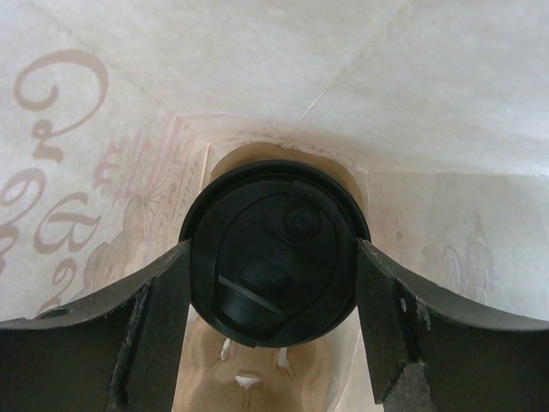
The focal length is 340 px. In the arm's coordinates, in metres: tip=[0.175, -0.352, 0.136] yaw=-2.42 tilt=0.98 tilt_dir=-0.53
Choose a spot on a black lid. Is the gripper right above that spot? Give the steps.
Black lid: pixel (273, 227)
Going straight down, the gripper lands at: (277, 248)
Error right in the image ≈ -0.002 m
Error up in the image ≈ 0.010 m
Image right, in the arm's axes = (cos(yaw), sin(yaw)) = (cos(-2.42), sin(-2.42)) = (-0.751, -0.661)
Image up, in the arm's axes = (-sin(yaw), cos(yaw)) = (0.661, -0.751)
Move = error right × image right + error up × image up = -0.002 × (-0.751, -0.661) + 0.010 × (0.661, -0.751) = (0.008, -0.006) m
Target = tip + move = (0.175, -0.352) + (0.008, -0.006) = (0.183, -0.358) m
Length of the move = √(0.008² + (-0.006)²) = 0.010 m
Lined up (within 0.02 m)? 0.010 < 0.02, so yes
